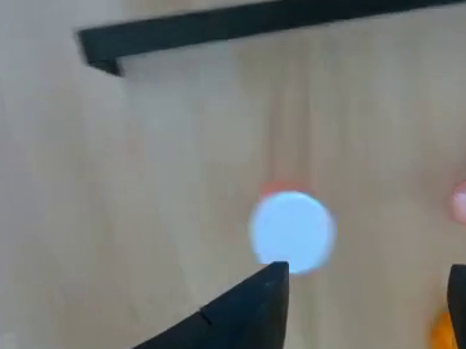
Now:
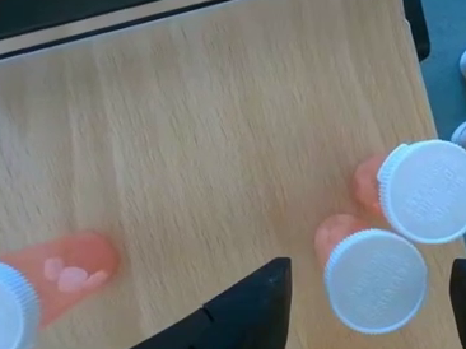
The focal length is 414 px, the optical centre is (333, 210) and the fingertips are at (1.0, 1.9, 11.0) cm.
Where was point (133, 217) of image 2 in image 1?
[320, 170]
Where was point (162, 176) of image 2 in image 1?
[346, 141]
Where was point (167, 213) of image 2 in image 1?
[346, 170]
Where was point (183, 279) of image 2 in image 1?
[352, 221]
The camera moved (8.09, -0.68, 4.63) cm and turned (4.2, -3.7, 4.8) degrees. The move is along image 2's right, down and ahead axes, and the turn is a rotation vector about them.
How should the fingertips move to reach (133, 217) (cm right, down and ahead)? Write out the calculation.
Same point in image 1: (320, 170)
Lens distortion: small
Corrected for the turn = (320, 170) rotated by (-4.2, 3.7, -4.8) degrees = (345, 201)
Parallax in x = 345 - 133 = 212 px
Pixels from centre = 345 - 333 = 12 px
Depth = (focal length * move right - pixels from centre * move ahead) / parallax = (414 * 8.09 - 12 * 4.63) / 212 = (3349.26 - 55.56) / 212 = 3293.7 / 212 = 15.5 cm
Right of the camera = (x - centre x) * depth / focal length = (133 - 333) * 15.5 / 414 = -7.5 cm
Down from the camera = (y - centre y) * depth / focal length = (217 - 210) * 15.5 / 414 = 0.3 cm
Offset = (right, down, depth) - fingertips = (-7.5, 0.3, 15.5) - (1.0, 1.9, 11.0) = (-8.5, -1.6, 4.5) cm
Would closing now pinch that exact spot? no
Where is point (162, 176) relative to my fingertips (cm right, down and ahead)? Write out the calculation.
Same point in image 1: (346, 141)
Lens distortion: small
Corrected for the turn = (346, 141) rotated by (-4.2, 3.7, -4.8) degrees = (368, 170)
Parallax in x = 368 - 162 = 206 px
Pixels from centre = 368 - 333 = 35 px
Depth = (focal length * move right - pixels from centre * move ahead) / parallax = (414 * 8.09 - 35 * 4.63) / 206 = (3349.26 - 162.05) / 206 = 3187.21 / 206 = 15.5 cm
Right of the camera = (x - centre x) * depth / focal length = (162 - 333) * 15.5 / 414 = -6.4 cm
Down from the camera = (y - centre y) * depth / focal length = (176 - 210) * 15.5 / 414 = -1.3 cm
Offset = (right, down, depth) - fingertips = (-6.4, -1.3, 15.5) - (1.0, 1.9, 11.0) = (-7.4, -3.2, 4.5) cm
Would closing now pinch that exact spot? no
